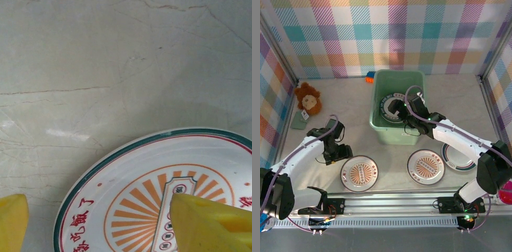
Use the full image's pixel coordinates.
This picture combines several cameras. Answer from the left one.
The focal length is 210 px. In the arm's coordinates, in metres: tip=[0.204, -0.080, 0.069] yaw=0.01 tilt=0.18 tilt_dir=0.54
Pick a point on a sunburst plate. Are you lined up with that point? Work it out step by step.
Sunburst plate: pixel (163, 210)
Going straight down, the gripper lands at: (86, 149)
Gap right in the image ≈ 0.063 m
Gap up in the image ≈ -0.061 m
Image right, in the arm's axes = (cos(yaw), sin(yaw)) = (cos(0.01), sin(0.01)) = (1.000, 0.010)
Image up, in the arm's axes = (-sin(yaw), cos(yaw)) = (-0.010, 1.000)
Move = gap right × image right + gap up × image up = 0.063 × (1.000, 0.010) + (-0.061) × (-0.010, 1.000) = (0.064, -0.060) m
Target = tip + move = (0.204, -0.080) + (0.064, -0.060) = (0.268, -0.140) m
Distance to move = √(0.064² + (-0.060)²) = 0.088 m
Lined up (within 0.02 m)? 0.088 ≥ 0.02, so no
